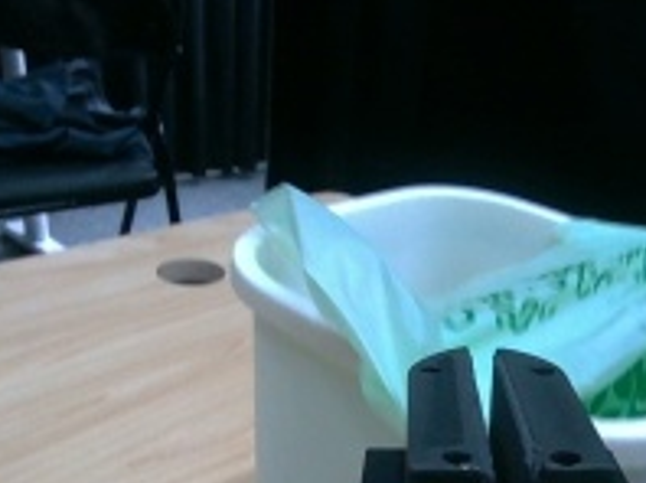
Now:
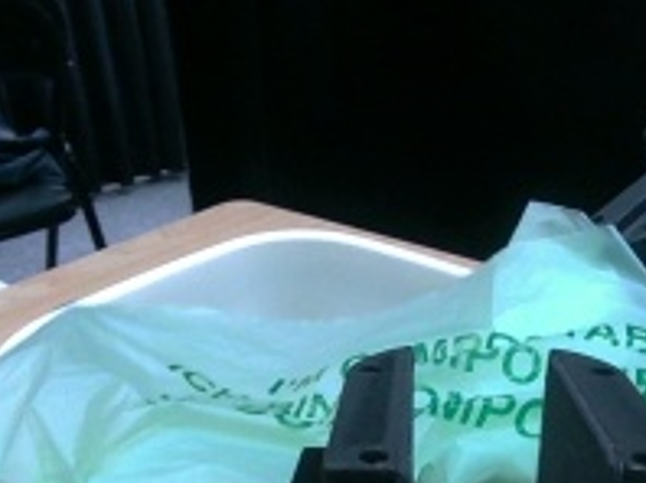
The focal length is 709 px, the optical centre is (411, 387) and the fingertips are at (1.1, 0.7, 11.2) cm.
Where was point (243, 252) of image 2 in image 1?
[423, 202]
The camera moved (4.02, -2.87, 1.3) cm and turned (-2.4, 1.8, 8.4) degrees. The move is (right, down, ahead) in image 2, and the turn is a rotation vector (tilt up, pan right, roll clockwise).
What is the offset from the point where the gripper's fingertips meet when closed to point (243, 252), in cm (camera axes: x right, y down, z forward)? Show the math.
In image 1: (423, 202)
Lens distortion: small
Corrected for the turn = (423, 202) rotated by (2.4, -1.8, -8.4) degrees = (371, 172)
Parallax in x = 371 - 243 = 128 px
Pixels from centre = 371 - 411 = -40 px
Depth = (focal length * move right - pixels from centre * move ahead) / parallax = (709 * 4.02 - (-40) * 1.3) / 128 = (2850.18 - (-52)) / 128 = 2902.18 / 128 = 22.7 cm
Right of the camera = (x - centre x) * depth / focal length = (243 - 411) * 22.7 / 709 = -5.4 cm
Down from the camera = (y - centre y) * depth / focal length = (252 - 387) * 22.7 / 709 = -4.3 cm
Offset = (right, down, depth) - fingertips = (-5.4, -4.3, 22.7) - (1.1, 0.7, 11.2) = (-6.5, -5.0, 11.5) cm
If I closed now, would that point be between the fingertips? no
